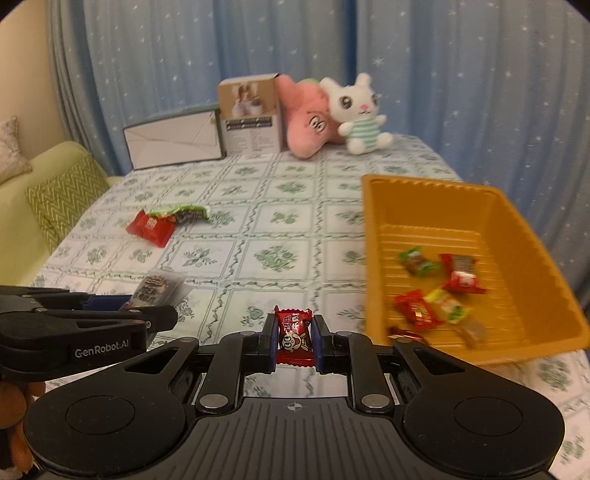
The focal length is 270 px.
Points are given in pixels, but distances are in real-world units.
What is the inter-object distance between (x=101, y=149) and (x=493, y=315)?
163.8 cm

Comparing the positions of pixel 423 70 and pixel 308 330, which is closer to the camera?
pixel 308 330

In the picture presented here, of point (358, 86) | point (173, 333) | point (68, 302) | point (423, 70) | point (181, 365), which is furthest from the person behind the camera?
point (423, 70)

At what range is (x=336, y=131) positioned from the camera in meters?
0.587

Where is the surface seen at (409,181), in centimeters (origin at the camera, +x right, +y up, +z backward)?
(15.2, 9.7, -33.1)

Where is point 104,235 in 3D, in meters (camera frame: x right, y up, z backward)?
(-0.331, 0.036, -0.403)

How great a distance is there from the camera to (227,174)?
0.530 metres

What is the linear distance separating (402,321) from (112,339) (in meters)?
0.235

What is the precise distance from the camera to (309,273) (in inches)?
12.00

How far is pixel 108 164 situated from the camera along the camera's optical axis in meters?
1.186

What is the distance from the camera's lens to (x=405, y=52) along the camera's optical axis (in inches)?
21.26

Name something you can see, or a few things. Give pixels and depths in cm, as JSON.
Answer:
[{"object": "small red foil-wrapped candy", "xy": [294, 338], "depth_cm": 12.2}, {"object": "green striped shirt", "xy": [365, 135], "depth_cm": 53.4}, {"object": "tall tan printed carton", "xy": [251, 118], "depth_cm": 56.0}, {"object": "green-and-dark crinkled wrapper", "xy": [186, 213], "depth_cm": 38.6}, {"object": "orange ribbed plastic tray", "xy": [524, 236], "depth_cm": 23.7}, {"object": "white open-fronted cardboard box", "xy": [173, 142], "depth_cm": 58.2}]

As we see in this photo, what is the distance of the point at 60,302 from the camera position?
0.142m

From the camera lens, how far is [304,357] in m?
0.119

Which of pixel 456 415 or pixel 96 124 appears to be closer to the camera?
pixel 456 415

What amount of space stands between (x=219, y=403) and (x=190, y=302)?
24.7 cm

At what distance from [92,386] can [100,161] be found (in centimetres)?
159.3

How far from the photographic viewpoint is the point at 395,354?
82mm
